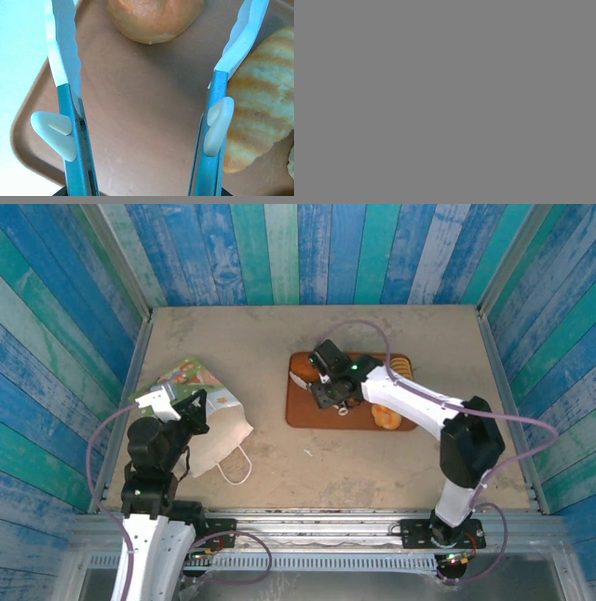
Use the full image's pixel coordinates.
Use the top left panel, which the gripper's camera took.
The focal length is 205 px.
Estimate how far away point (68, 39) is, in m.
0.109
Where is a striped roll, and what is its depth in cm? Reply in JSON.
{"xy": [263, 93], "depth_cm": 15.9}
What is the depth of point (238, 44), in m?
0.090
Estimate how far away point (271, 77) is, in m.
0.162
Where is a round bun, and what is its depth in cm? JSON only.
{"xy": [153, 17], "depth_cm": 16.4}
